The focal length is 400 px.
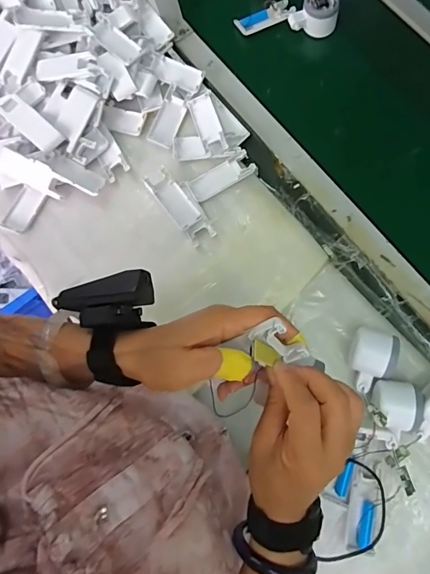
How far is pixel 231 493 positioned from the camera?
449 mm

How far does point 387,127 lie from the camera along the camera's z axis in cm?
72.0

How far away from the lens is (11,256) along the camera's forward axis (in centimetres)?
64.2

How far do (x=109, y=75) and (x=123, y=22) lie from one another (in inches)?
4.10

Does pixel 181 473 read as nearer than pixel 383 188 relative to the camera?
Yes

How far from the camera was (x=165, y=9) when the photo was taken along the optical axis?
0.647 meters

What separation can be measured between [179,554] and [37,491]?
0.352 ft

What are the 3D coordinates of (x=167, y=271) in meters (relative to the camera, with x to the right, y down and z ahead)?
(-0.064, -0.025, 0.597)

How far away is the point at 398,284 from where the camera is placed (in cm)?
55.2

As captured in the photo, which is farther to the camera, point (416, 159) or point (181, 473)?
point (416, 159)

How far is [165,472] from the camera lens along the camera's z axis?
0.322m

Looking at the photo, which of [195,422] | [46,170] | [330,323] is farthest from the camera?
[46,170]

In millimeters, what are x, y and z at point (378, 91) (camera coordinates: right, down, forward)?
(307, -367, 684)

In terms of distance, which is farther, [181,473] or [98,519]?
[181,473]

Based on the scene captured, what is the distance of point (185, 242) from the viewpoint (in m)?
0.602

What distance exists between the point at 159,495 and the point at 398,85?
732mm

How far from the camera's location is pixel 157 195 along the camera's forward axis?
60.5 centimetres

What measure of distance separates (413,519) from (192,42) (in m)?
0.797

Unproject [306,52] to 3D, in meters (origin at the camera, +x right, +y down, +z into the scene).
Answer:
(0.166, -0.425, 0.677)

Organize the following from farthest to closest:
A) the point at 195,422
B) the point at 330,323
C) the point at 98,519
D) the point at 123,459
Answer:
the point at 330,323 → the point at 195,422 → the point at 123,459 → the point at 98,519

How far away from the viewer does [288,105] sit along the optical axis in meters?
0.750

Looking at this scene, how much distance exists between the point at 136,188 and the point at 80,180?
8.0 centimetres

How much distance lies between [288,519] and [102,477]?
0.458 ft
